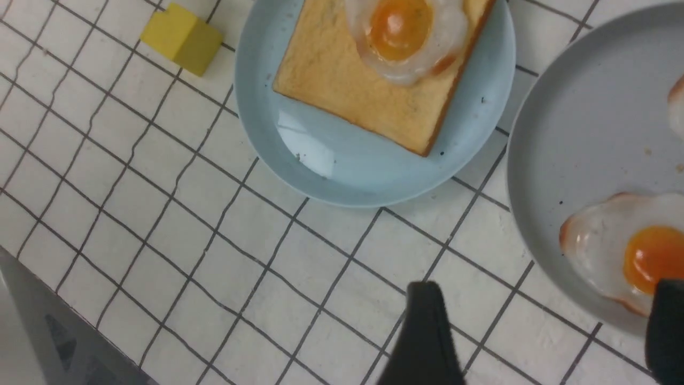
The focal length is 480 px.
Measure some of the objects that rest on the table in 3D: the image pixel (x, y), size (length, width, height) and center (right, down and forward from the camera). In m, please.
yellow block: [176, 32]; [0.039, 0.036, 0.035]; [-0.116, -0.113, 0.368] m

